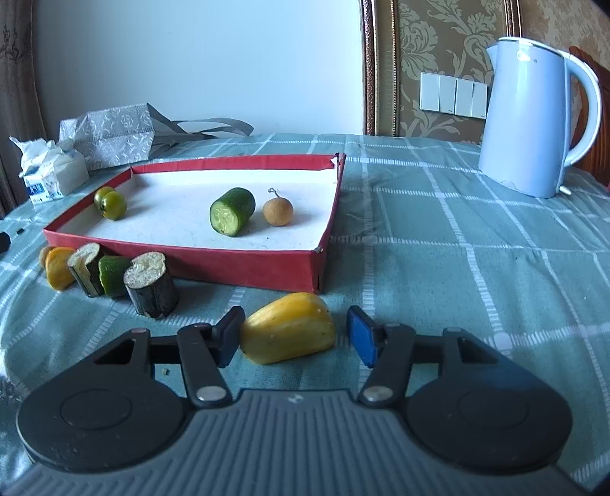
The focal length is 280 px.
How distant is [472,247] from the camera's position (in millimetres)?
216

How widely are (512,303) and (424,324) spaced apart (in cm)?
7.8

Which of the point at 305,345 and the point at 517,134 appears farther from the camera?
the point at 517,134

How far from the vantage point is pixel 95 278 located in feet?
0.614

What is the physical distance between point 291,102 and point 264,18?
0.245 m

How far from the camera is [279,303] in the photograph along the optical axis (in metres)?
0.137

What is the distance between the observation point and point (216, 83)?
66.2cm

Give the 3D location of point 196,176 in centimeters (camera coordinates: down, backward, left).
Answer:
(-9.1, -36.2, 13.3)

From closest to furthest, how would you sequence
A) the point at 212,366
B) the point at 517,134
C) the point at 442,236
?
the point at 212,366 → the point at 442,236 → the point at 517,134

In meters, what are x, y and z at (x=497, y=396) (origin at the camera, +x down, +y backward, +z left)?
(0.035, -0.046, -0.046)

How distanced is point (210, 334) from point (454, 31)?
71.5 centimetres

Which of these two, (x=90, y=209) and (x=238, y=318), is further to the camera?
(x=90, y=209)

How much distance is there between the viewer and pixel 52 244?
0.749 ft

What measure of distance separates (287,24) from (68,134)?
582 millimetres

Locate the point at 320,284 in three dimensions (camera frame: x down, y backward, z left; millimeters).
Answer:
(27, -190, -17)

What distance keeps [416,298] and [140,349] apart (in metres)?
0.166

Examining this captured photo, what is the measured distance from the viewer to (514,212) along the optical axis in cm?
26.3

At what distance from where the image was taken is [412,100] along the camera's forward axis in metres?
0.541

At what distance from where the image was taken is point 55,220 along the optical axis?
24.9 centimetres

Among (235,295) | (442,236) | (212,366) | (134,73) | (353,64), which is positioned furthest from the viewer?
(134,73)

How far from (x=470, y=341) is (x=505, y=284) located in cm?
14.8

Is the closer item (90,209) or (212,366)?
(212,366)

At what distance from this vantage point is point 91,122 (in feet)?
1.491
